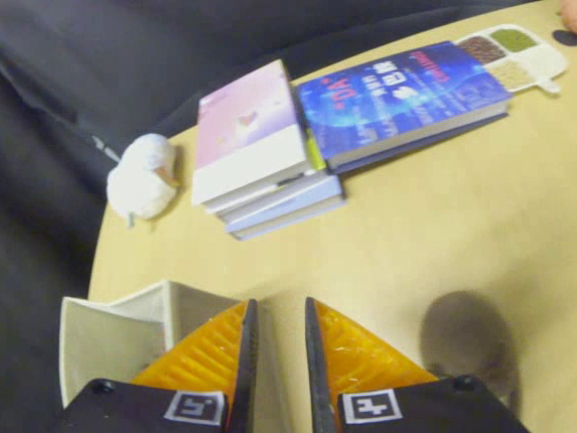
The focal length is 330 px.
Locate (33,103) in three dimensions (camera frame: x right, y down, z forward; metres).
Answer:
(-0.676, -0.318, 0.629)

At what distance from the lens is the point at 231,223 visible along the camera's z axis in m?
0.432

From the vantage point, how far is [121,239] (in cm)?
62.2

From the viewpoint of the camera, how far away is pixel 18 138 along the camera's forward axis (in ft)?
1.962

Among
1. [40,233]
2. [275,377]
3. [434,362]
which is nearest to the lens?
[434,362]

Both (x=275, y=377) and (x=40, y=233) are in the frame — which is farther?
(x=40, y=233)

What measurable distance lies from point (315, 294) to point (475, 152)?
0.906 feet

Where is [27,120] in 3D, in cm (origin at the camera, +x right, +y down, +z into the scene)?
(-67.7, -26.0, 62.1)

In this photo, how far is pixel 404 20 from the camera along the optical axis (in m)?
0.553

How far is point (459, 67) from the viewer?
37.5cm

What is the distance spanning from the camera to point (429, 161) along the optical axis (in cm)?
37.9

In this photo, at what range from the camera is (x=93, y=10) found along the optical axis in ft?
1.544

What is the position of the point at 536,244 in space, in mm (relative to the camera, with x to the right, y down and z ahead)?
(257, 42, 274)

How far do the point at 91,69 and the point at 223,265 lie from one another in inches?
24.33

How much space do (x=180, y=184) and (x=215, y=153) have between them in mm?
200

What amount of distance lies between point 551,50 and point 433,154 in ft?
1.041

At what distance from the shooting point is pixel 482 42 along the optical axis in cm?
40.6

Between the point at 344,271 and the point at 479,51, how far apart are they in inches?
17.36

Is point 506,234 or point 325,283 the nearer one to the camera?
point 506,234

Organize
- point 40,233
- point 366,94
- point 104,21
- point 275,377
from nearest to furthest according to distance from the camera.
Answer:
point 275,377 → point 366,94 → point 104,21 → point 40,233

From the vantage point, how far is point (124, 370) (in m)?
0.347

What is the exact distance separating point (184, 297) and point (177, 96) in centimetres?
64.5
